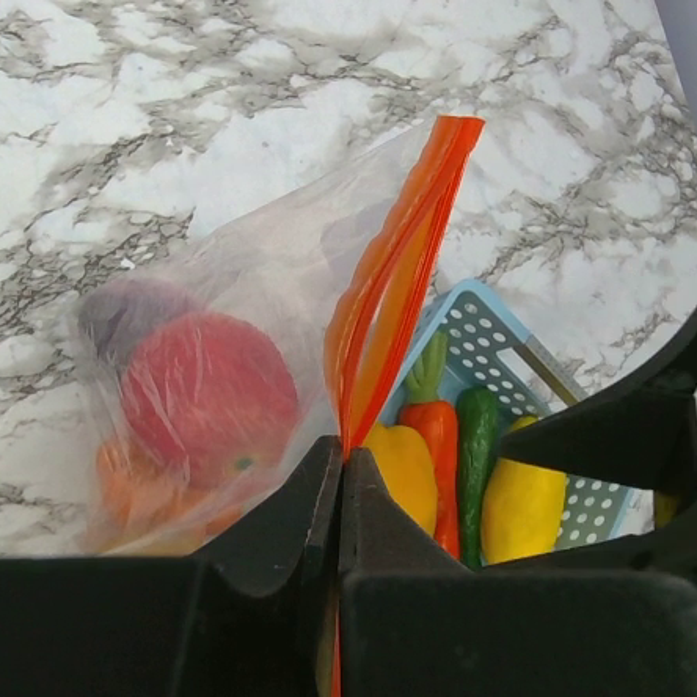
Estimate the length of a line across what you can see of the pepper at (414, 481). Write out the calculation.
True size ≈ 7.1 cm
Opposite edges: (384, 425), (436, 522)
Size in the image = √((436 - 384)² + (522 - 425)²) = 110 px
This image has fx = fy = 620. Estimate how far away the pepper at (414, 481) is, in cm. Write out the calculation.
Depth = focal length × true size / size in the image = 620 × 7.1 / 110 = 40.0 cm
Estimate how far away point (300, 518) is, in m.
0.10
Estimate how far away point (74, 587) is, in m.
0.03
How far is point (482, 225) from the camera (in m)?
0.52
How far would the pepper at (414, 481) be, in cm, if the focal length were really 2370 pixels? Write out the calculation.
Depth = focal length × true size / size in the image = 2370 × 7.1 / 110 = 153.0 cm
